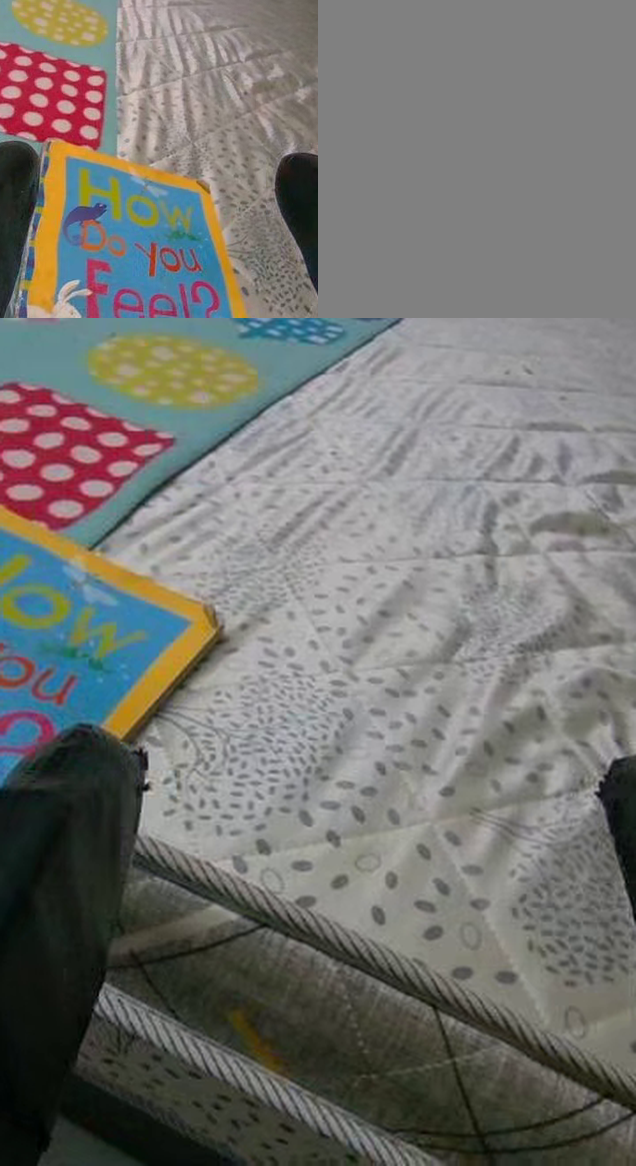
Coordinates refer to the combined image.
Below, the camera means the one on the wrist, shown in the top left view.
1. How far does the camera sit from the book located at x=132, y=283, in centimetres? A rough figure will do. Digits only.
26
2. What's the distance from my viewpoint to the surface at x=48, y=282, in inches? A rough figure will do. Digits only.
9
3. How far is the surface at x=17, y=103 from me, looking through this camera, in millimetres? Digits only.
350
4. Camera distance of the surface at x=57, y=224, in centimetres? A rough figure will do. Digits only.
26
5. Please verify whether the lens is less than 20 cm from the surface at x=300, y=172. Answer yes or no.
Yes
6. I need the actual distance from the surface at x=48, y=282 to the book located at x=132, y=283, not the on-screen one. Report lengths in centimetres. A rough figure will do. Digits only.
6
